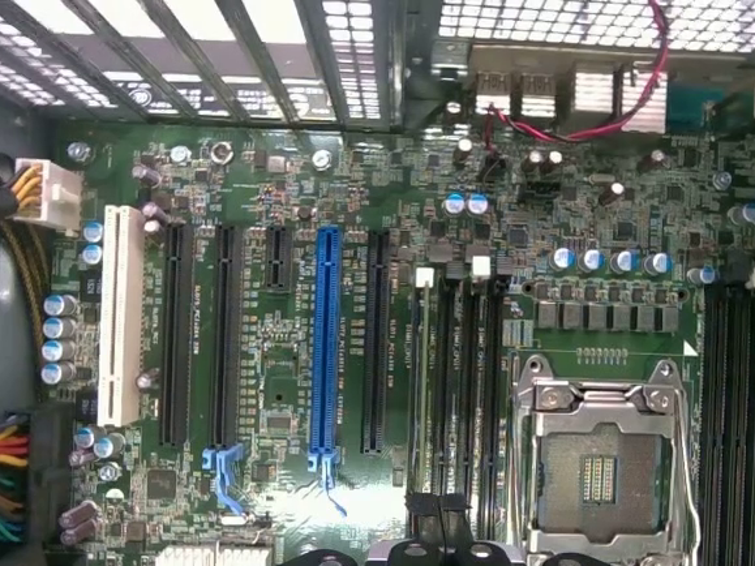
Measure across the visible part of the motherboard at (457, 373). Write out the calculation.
Physical size ≈ 27.0 cm
Edge pixels: (59, 374), (707, 373)
Size in the image = √((707 - 59)² + (374 - 373)²) = 648 px
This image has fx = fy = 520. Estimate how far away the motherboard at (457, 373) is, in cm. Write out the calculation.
Distance from the camera = focal length · physical size / size in the image = 520 · 27.0 / 648 = 21.7 cm
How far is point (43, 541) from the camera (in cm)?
19.1
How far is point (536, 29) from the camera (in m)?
0.172
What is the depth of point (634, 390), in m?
0.214
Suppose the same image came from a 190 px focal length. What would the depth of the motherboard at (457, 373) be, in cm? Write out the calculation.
Distance from the camera = focal length · physical size / size in the image = 190 · 27.0 / 648 = 7.9 cm
